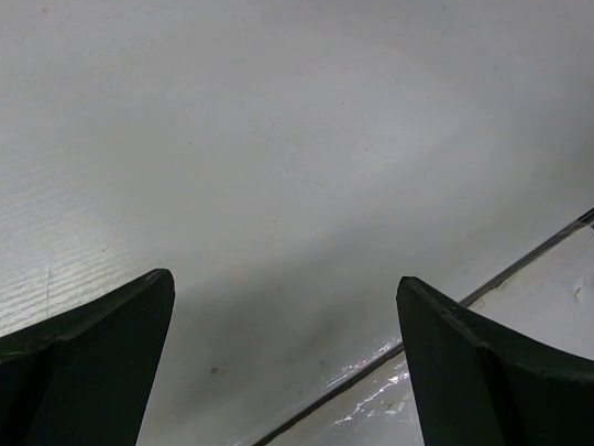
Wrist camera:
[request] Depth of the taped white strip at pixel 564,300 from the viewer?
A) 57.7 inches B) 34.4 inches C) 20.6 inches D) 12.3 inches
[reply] D)
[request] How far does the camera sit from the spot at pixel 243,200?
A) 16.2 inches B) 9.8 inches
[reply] B)
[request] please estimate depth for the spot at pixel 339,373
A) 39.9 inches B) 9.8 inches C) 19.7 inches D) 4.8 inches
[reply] B)
